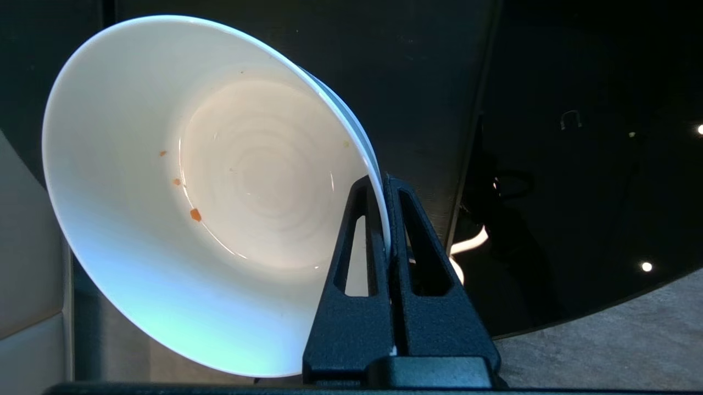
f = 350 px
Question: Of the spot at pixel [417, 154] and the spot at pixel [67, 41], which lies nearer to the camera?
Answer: The spot at pixel [417, 154]

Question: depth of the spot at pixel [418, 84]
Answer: 27.7 centimetres

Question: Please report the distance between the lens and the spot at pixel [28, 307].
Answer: 79.6 centimetres

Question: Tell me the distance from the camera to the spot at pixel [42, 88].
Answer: 40.9 centimetres

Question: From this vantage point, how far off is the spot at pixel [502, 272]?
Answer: 28.4 centimetres

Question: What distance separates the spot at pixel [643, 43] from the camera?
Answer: 23.5 centimetres

